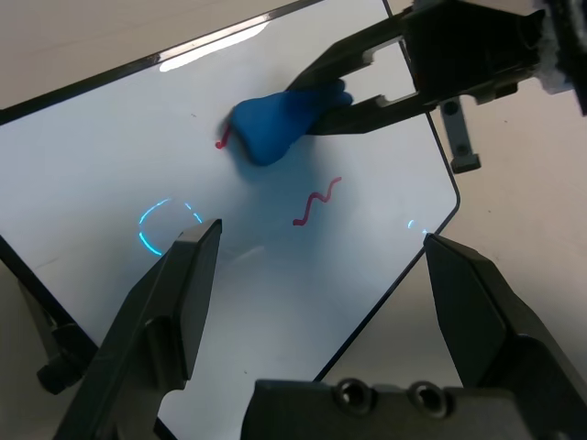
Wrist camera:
Question: closest to cam between point 82,203 and point 216,209?
Answer: point 82,203

Question: which one is more distant point 179,150 or point 65,225
Answer: point 179,150

Question: Ranking point 436,63 and point 33,216 by distance from the camera, which comes out farther?
Answer: point 436,63

Question: From this vantage point, how far off is point 84,192?
Answer: 14.8 cm

